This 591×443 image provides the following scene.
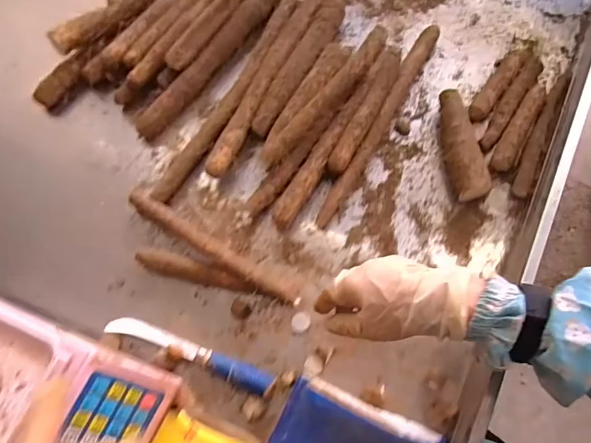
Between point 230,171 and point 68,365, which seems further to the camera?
point 230,171

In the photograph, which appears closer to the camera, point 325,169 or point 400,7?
point 325,169

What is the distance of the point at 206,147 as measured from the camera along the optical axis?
1.992 feet

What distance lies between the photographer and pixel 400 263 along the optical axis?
38.4 centimetres

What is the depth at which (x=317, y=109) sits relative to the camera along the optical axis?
578 mm

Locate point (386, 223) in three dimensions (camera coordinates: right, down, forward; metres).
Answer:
(0.116, 0.004, 0.546)

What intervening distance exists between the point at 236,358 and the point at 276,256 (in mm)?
130

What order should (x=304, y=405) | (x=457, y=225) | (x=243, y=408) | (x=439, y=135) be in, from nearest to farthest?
(x=304, y=405) → (x=243, y=408) → (x=457, y=225) → (x=439, y=135)

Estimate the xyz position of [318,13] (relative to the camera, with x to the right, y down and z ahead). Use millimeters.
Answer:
(38, -291, 662)

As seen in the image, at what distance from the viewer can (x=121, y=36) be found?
663mm

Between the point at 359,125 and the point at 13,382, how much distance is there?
452 millimetres

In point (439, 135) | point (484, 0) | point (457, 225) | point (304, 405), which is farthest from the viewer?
point (484, 0)

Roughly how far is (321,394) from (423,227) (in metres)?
0.24

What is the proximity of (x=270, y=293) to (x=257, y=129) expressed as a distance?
231mm

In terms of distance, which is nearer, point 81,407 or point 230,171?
point 81,407

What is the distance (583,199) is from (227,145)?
1.36 metres

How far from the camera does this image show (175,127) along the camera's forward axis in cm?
65.5

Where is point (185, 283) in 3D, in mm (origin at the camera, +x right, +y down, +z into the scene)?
(-130, 78, 553)

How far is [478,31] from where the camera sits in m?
0.65

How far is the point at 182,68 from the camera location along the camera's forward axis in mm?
638

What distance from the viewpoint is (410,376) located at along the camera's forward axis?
470 millimetres

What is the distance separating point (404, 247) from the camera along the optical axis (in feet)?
1.74

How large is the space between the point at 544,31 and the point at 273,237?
0.51 m
